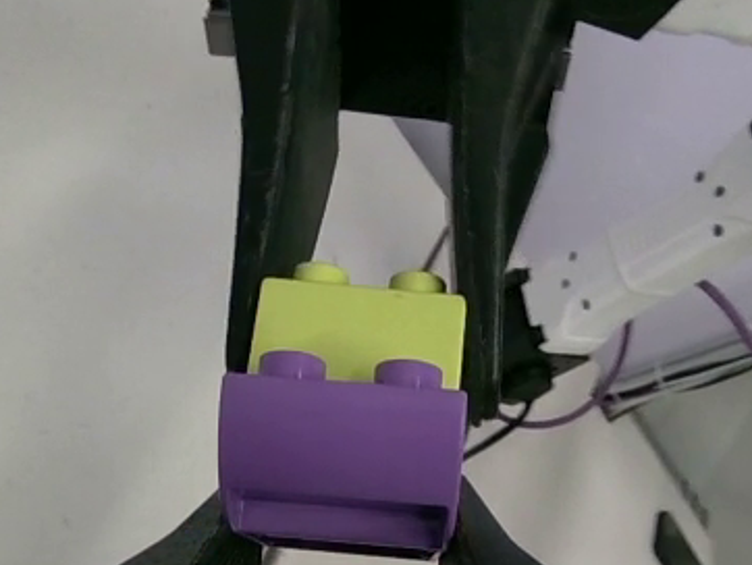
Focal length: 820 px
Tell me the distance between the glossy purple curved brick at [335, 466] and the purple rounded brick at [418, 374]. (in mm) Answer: 16
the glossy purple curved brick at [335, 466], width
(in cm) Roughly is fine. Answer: 3
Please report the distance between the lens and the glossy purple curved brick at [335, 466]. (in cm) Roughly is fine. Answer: 10
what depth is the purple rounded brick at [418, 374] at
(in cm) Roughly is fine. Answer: 11
